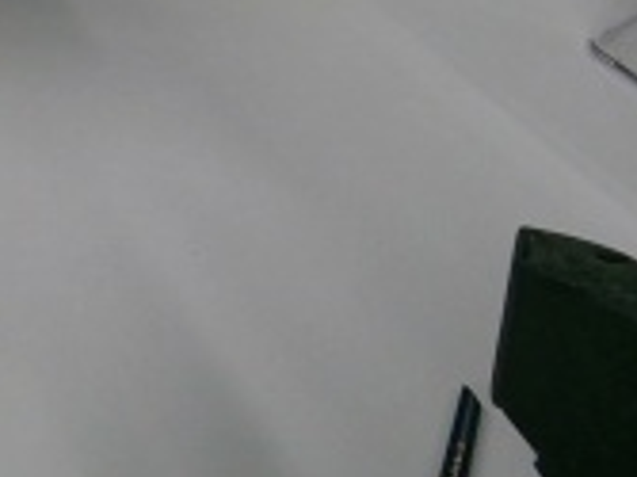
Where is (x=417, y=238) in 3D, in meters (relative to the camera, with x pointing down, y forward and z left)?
(0.000, 0.230, -0.025)

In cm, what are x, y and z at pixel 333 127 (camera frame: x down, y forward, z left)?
(-3.3, 25.3, -0.4)

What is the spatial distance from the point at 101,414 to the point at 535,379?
12.7 centimetres

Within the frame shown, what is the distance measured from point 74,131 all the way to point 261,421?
0.112 meters

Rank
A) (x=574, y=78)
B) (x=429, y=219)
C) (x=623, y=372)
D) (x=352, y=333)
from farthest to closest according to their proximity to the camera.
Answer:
(x=574, y=78) → (x=429, y=219) → (x=352, y=333) → (x=623, y=372)

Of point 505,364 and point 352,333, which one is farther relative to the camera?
point 352,333

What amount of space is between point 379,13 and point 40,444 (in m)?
0.177

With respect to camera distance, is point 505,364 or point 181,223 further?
point 181,223

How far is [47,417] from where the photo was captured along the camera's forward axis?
196 millimetres

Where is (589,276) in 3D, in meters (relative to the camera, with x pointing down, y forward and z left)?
(0.004, 0.093, -0.027)

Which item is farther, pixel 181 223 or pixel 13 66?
pixel 13 66

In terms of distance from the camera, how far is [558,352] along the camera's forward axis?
0.311ft

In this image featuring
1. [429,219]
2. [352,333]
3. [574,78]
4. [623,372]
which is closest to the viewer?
[623,372]

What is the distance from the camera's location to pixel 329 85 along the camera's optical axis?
263 mm

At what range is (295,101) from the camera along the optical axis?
0.260 m

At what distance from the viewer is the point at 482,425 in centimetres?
20.1

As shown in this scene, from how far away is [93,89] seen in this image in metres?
0.262

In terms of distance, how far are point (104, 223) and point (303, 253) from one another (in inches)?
2.23

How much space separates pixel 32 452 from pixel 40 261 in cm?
5.6

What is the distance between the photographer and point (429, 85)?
0.264 meters

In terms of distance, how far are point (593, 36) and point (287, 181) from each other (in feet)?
0.351

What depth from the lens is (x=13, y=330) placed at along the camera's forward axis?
0.210m

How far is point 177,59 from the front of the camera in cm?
27.0
